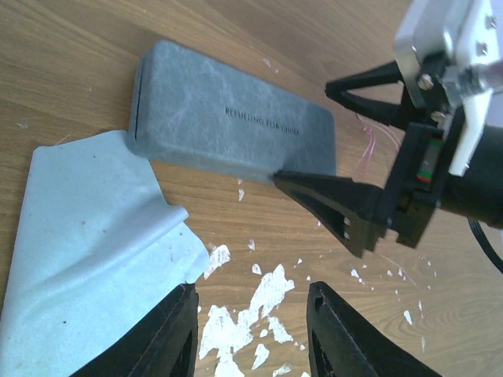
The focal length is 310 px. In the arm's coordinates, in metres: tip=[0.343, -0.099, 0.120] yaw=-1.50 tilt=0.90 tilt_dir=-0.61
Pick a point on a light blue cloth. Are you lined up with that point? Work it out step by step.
Light blue cloth: at (104, 247)
Where the gripper would land, going straight down: (137, 283)
Error right in the picture ≈ -0.022 m
Error up in the picture ≈ 0.020 m
Picture right, in the arm's axes = (cos(yaw), sin(yaw)) = (cos(-1.50), sin(-1.50)) = (0.071, -0.997)
Picture up, in the arm's axes = (-sin(yaw), cos(yaw)) = (0.997, 0.071)
Move = error right · picture right + error up · picture up = -0.022 · (0.071, -0.997) + 0.020 · (0.997, 0.071) = (0.018, 0.023) m
New position = tip + move = (0.343, -0.099) + (0.018, 0.023) = (0.361, -0.076) m
Distance to move = √(0.018² + 0.023²) = 0.029 m
Lined up (within 0.02 m)? 0.029 ≥ 0.02, so no
